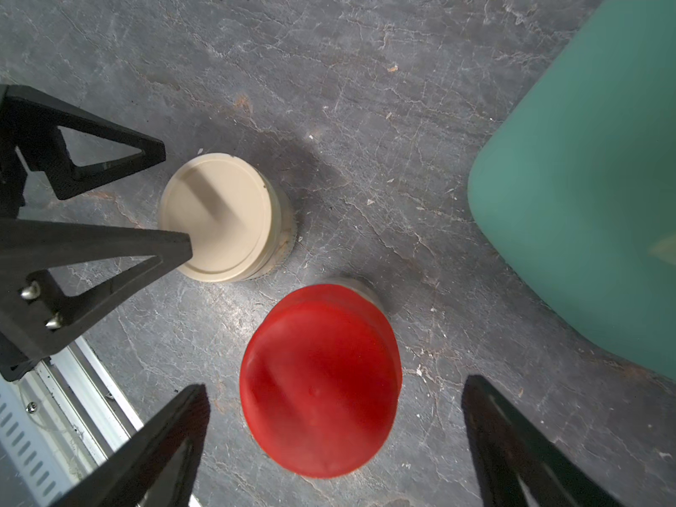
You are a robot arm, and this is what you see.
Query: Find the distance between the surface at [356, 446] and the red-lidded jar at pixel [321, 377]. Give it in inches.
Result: 1.1
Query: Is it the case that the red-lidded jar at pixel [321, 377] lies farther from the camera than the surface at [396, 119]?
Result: no
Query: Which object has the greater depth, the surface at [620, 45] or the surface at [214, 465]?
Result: surface at [214, 465]
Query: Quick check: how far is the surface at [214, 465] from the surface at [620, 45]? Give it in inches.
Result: 13.4
